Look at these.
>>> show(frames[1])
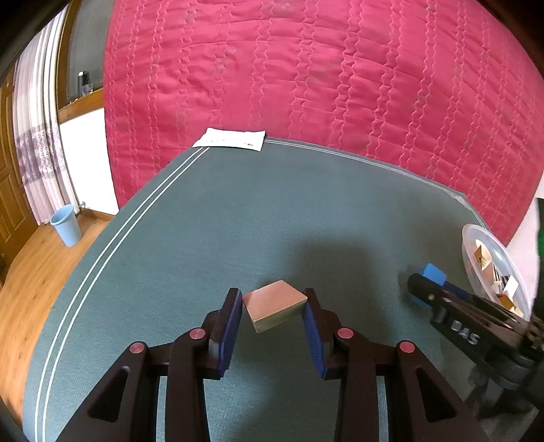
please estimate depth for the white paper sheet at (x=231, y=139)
Roughly 41.3 centimeters.
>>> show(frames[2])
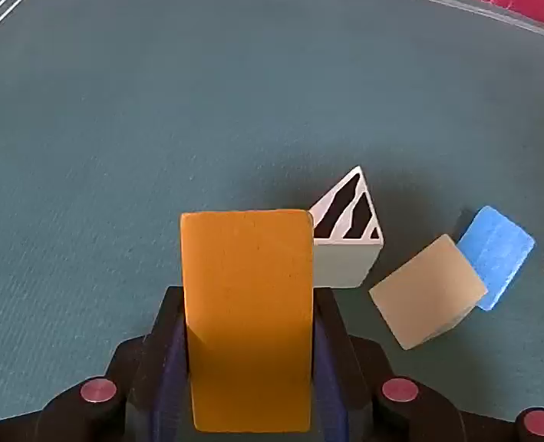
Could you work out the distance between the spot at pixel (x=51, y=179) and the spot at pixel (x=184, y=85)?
Looks like 10.0 centimeters.
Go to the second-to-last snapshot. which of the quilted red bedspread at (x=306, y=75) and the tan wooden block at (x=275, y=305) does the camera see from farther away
The quilted red bedspread, by depth.
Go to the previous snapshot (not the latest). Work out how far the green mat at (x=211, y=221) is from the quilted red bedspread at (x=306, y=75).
My estimate is 40.1 centimeters.
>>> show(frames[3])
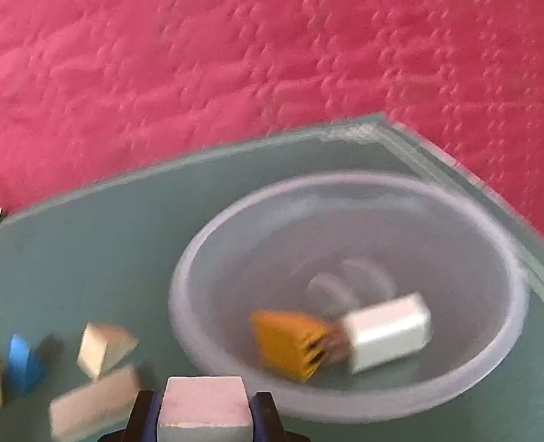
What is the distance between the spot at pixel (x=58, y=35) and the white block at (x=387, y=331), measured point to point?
Approximately 55.3 centimeters.
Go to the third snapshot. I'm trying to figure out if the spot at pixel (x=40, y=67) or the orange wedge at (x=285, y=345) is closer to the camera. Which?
It looks like the orange wedge at (x=285, y=345) is nearer.
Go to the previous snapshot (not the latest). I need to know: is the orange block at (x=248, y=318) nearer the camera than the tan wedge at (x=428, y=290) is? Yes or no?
Yes
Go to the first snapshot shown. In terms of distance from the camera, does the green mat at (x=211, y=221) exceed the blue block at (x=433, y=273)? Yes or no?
Yes
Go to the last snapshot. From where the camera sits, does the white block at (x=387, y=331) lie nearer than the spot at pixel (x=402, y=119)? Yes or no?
Yes
